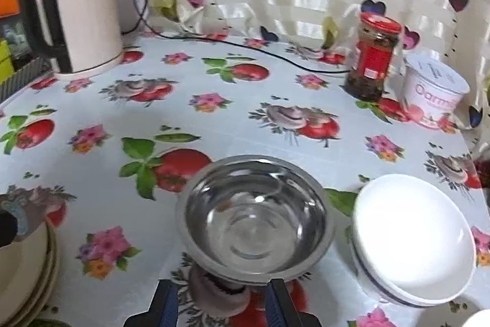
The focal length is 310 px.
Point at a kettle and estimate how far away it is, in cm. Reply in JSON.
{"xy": [71, 26], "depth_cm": 40.8}
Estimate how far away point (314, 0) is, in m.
0.454
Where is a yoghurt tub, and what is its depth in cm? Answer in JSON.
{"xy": [436, 88], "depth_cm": 33.6}
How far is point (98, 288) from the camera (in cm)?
24.5
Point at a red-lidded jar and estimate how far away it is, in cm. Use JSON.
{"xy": [377, 38], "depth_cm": 34.5}
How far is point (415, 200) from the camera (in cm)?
22.0
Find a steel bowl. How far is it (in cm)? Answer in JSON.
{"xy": [254, 218], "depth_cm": 28.9}
